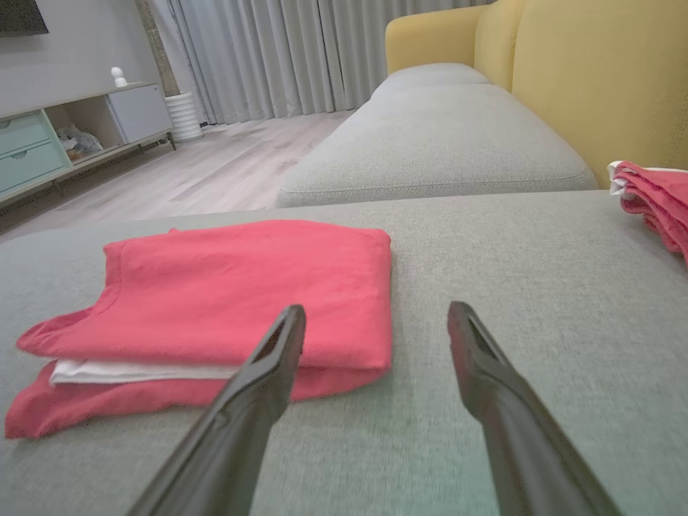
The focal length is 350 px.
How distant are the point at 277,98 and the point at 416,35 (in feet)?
5.403

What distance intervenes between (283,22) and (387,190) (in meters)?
3.394

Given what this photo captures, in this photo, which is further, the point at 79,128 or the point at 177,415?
the point at 79,128

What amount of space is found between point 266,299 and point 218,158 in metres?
2.528

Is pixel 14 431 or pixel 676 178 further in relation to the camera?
pixel 676 178

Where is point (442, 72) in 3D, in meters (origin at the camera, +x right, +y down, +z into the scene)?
(0.528, -0.992, 1.918)

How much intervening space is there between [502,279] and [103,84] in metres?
3.318

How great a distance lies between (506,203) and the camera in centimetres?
36.0

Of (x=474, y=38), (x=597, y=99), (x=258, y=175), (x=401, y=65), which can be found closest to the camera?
(x=597, y=99)

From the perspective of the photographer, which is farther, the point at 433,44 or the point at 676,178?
the point at 433,44

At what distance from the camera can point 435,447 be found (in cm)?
14.8

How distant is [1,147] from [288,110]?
7.716 feet

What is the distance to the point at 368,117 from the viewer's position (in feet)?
3.146

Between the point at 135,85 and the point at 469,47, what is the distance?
2.250 m

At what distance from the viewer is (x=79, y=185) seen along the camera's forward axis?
7.891 ft

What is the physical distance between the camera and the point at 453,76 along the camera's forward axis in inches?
67.47

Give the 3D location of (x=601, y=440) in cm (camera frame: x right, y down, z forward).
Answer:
(11.1, 7.9, 13.6)

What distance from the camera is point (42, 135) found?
1953mm

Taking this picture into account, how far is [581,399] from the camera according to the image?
6.01 inches

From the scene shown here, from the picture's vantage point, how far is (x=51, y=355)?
0.201m

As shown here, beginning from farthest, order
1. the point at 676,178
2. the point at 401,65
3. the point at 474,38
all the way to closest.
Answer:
the point at 401,65, the point at 474,38, the point at 676,178

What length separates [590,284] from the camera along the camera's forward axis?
219 mm

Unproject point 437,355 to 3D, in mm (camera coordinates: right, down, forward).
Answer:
(51, 54, 188)
